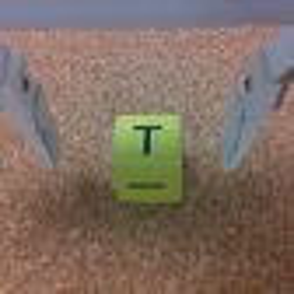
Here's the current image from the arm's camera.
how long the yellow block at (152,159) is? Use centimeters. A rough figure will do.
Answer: It measures roughly 4 centimeters.
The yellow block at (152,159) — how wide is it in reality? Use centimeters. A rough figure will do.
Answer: Best guess: 3 centimeters.
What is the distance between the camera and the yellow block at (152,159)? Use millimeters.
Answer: Maybe 172 millimeters.
